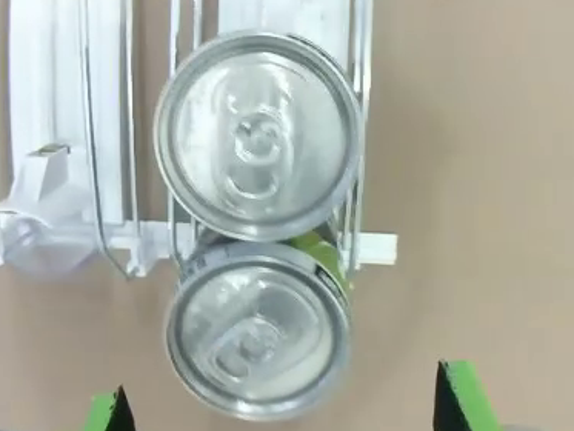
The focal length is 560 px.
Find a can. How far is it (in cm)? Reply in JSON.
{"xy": [259, 120], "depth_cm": 14.2}
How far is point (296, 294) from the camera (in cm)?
15.4
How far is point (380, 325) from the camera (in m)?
0.318
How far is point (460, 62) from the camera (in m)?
0.272
